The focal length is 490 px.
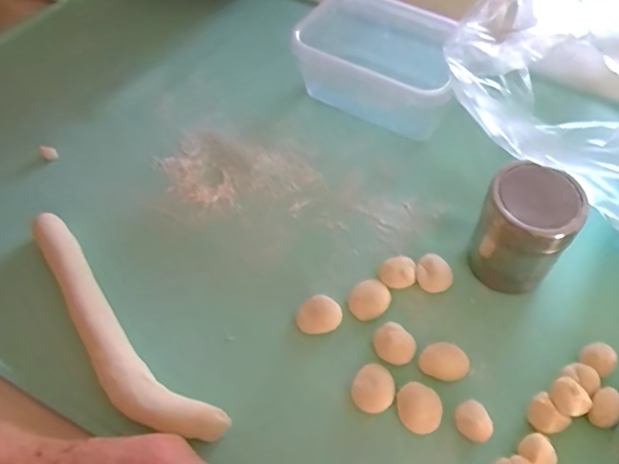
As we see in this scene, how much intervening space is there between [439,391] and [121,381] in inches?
8.59

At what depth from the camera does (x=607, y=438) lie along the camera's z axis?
30.4cm

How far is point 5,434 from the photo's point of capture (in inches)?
11.80

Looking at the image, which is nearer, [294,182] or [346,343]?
[346,343]

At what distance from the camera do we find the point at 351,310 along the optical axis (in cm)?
37.6

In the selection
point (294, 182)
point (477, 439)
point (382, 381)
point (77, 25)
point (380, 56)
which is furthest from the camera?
point (77, 25)

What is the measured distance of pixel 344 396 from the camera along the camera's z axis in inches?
13.58

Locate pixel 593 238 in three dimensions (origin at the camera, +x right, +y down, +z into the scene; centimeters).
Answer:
(24.0, 0.5, 38.4)

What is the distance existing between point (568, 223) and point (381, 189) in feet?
0.586

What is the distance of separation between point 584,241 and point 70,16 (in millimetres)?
764

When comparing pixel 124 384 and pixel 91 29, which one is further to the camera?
pixel 91 29

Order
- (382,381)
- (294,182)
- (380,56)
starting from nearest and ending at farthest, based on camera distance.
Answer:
(382,381) → (294,182) → (380,56)

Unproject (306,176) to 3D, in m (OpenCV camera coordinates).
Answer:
(-0.001, -0.051, 0.455)

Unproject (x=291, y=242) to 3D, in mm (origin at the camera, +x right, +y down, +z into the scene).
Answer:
(-13, 9, 428)

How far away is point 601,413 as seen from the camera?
30.8 centimetres

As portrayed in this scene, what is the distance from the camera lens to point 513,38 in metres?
0.390

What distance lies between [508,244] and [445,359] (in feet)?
0.310

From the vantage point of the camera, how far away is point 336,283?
15.93 inches

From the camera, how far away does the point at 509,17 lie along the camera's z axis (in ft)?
1.264

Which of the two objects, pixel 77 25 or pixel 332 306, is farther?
pixel 77 25

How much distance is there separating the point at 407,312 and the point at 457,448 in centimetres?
10.3

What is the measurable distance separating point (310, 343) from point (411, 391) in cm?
8.4

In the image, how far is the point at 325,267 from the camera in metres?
0.412
